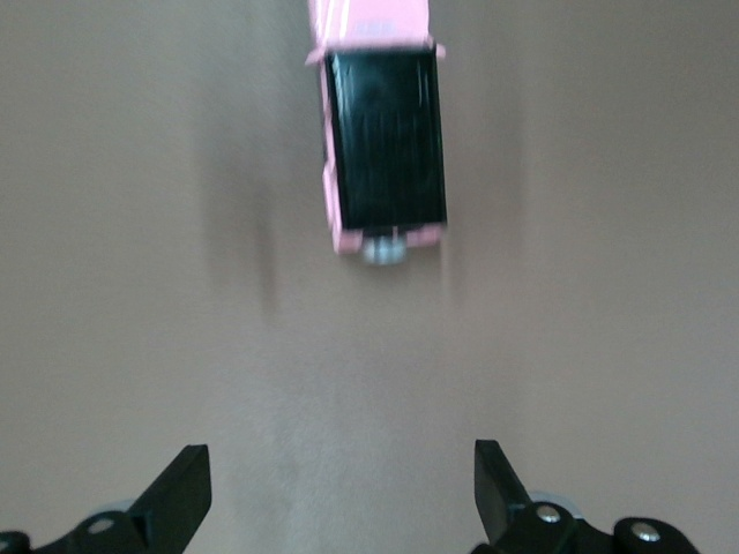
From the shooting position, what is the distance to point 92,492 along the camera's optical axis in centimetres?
23.0

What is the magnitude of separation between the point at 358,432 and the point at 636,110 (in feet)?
0.72

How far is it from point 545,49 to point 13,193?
0.27 metres

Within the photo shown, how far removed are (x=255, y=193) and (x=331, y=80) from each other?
7.2 centimetres

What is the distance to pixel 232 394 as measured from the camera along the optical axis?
0.753ft

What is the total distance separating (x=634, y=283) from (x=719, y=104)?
0.10 m

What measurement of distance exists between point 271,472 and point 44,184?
181mm

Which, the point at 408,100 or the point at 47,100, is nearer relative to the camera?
the point at 408,100

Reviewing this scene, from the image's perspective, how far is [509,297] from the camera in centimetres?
23.5

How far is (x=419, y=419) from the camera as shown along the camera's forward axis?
0.24 metres

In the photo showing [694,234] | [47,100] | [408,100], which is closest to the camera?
[408,100]

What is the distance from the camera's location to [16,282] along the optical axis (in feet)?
0.70

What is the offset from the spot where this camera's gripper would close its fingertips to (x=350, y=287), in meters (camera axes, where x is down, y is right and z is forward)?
(-0.059, -0.001, 0.064)

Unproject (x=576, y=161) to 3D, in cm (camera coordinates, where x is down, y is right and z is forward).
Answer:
(-6.2, 10.5, 22.9)

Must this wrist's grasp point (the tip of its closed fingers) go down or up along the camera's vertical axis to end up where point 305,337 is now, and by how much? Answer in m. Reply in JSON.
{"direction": "up", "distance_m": 0.034}

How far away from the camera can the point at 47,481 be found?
227 mm

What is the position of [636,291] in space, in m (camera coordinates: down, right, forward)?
(0.005, 0.143, 0.241)

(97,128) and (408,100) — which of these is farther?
(97,128)

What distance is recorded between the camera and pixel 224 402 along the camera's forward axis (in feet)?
0.75

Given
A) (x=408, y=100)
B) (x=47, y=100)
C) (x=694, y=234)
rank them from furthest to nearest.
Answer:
1. (x=694, y=234)
2. (x=47, y=100)
3. (x=408, y=100)

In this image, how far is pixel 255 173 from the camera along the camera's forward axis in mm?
217

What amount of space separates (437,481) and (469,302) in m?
0.10

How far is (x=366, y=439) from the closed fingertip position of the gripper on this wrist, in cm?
7.8

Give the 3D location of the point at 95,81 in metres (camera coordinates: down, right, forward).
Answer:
(-0.093, -0.128, 0.205)

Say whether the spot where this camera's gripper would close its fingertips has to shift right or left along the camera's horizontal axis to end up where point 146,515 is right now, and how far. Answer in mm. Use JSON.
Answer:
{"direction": "left", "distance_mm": 47}

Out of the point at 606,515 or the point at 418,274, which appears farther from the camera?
the point at 606,515

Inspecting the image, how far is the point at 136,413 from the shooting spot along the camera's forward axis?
8.91 inches
